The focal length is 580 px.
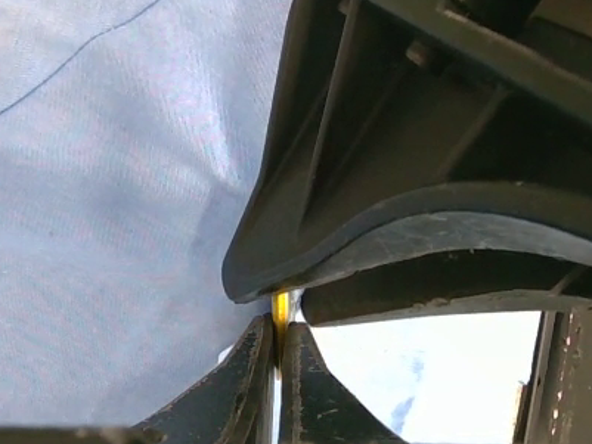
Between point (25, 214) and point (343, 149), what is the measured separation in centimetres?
11.4

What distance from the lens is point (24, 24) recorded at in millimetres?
185

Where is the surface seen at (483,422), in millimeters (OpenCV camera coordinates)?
(105, 113, 314)

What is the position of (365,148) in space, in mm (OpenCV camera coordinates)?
(13, -14, 109)

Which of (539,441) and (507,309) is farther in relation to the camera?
(539,441)

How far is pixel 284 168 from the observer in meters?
0.132

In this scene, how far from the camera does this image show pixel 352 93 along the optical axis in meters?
0.107

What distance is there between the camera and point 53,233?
0.591ft

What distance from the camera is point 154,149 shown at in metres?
0.185

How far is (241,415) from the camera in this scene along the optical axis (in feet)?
0.276

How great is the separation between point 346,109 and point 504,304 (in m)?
0.050

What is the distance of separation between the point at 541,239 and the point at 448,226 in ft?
0.048

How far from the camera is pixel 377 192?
101 mm

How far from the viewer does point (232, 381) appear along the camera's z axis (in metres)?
0.098

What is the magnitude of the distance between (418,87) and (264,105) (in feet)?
0.286

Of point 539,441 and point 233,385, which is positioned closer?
point 233,385

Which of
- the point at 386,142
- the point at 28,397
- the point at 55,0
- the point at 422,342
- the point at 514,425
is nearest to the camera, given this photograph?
the point at 386,142

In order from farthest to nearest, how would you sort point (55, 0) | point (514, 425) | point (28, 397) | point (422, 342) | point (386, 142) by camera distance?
point (514, 425), point (422, 342), point (55, 0), point (28, 397), point (386, 142)

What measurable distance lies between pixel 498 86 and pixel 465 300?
0.059 m

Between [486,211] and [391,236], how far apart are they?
2.5cm

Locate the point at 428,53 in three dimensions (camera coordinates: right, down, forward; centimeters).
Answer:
(2.2, -2.8, 9.7)

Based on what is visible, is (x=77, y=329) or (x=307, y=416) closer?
(x=307, y=416)

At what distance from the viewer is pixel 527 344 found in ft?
1.115
